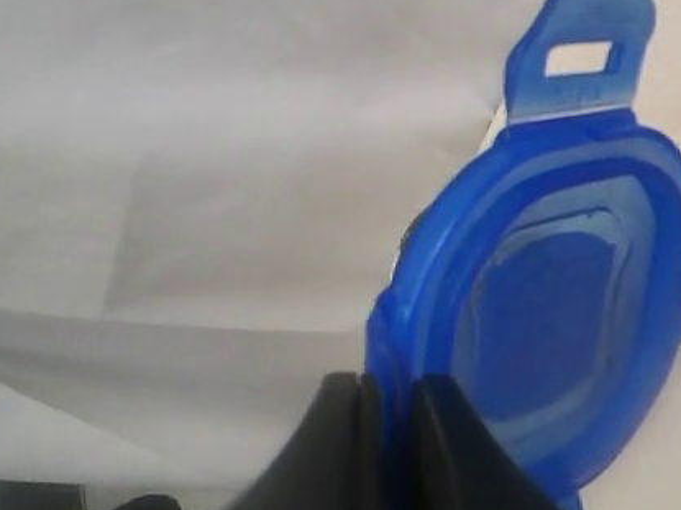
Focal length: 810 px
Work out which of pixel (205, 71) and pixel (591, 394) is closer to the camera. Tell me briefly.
pixel (591, 394)

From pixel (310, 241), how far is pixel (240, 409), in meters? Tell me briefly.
About 0.155m apart.

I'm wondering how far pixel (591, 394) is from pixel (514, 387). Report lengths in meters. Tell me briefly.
My estimate is 0.024m.

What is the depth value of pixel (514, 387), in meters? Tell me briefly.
Pixel (514, 387) sits about 0.163m away.

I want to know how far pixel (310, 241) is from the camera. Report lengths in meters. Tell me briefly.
Approximately 0.546m.

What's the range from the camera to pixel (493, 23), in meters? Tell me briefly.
About 0.502m from the camera.

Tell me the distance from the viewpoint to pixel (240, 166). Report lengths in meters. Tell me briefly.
Looks like 0.495m.

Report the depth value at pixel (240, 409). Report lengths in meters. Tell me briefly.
Maybe 0.618m.

